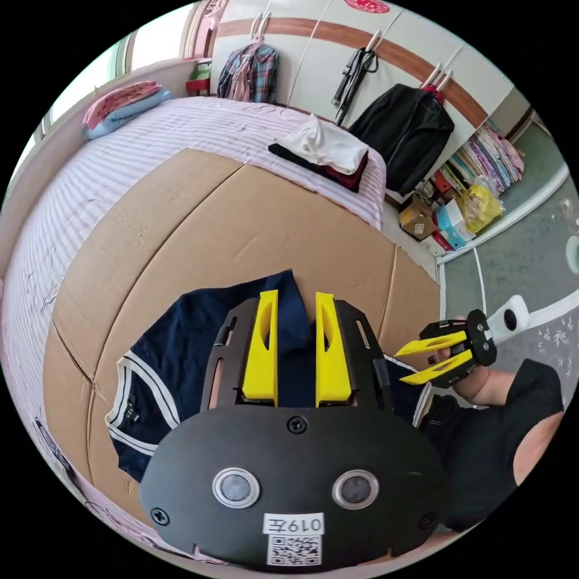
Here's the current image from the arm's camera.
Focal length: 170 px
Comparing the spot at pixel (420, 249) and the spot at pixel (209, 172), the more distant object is the spot at pixel (420, 249).
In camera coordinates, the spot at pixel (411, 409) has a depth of 368 mm.
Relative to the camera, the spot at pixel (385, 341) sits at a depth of 424 mm.
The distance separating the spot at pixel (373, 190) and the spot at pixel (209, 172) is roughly 716 mm.
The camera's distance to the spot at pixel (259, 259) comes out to 413 mm.
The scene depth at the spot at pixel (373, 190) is 675 mm.
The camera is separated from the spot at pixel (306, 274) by 428 mm.
